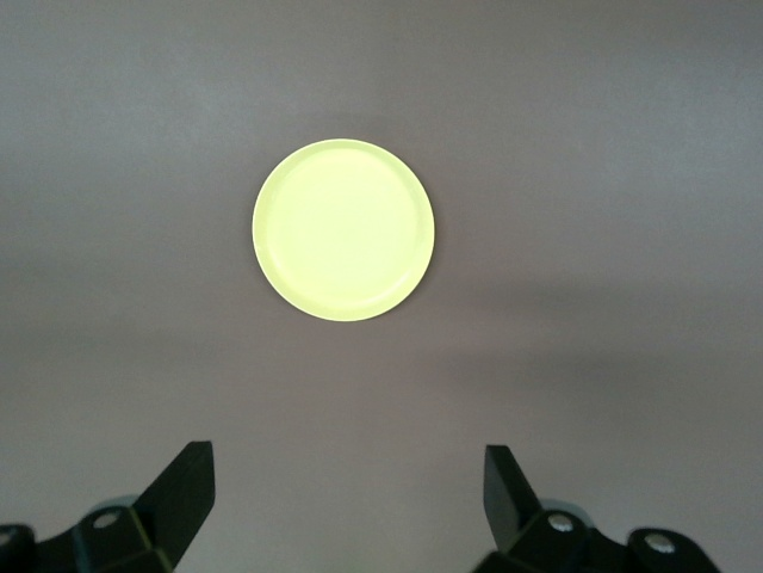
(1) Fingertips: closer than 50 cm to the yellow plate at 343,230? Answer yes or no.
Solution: Yes
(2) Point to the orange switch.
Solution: Not in view
